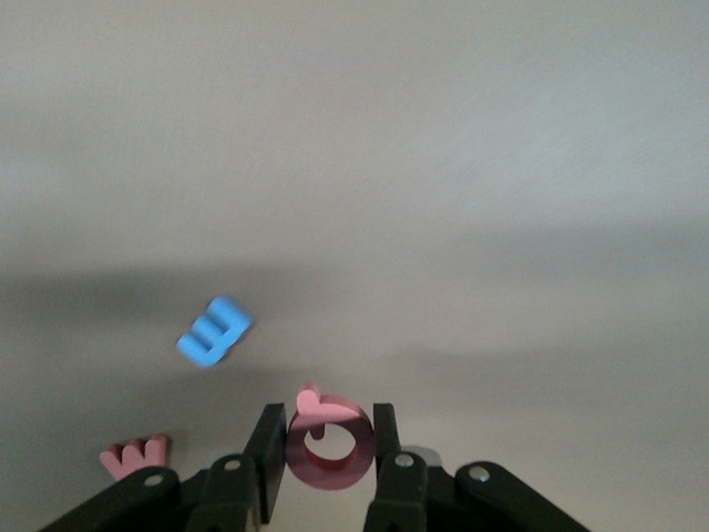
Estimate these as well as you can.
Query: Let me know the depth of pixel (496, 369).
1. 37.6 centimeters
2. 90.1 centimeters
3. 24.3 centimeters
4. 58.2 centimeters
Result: 3
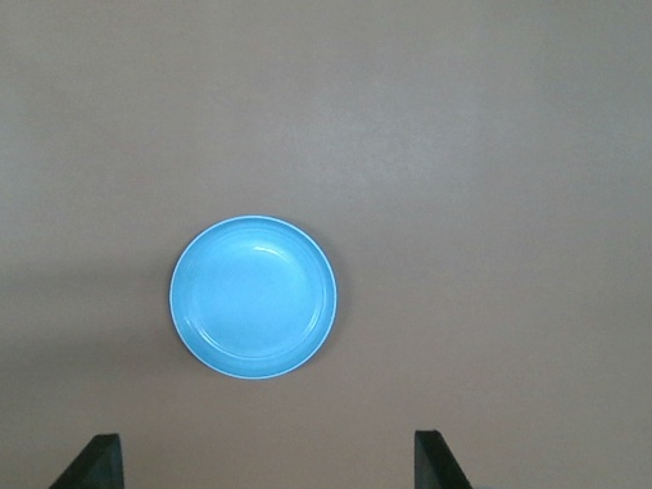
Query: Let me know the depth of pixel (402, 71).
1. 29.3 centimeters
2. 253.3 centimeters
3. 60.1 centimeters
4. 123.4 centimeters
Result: 3
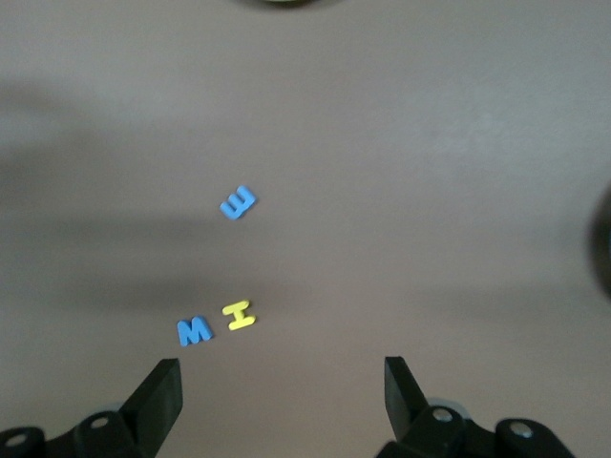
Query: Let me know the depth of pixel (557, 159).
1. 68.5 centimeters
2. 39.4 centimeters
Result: 2
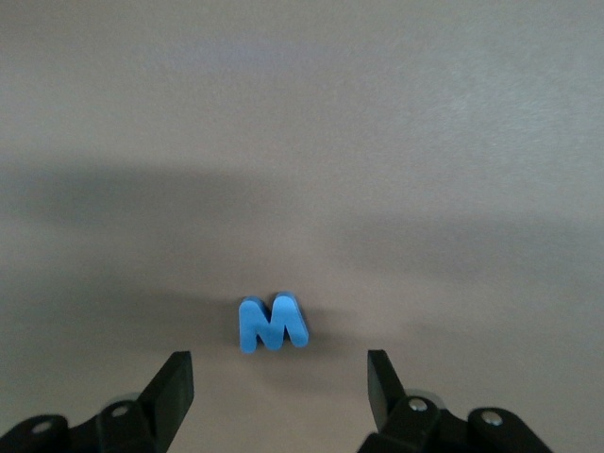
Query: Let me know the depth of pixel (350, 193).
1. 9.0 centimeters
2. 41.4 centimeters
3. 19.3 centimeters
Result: 3
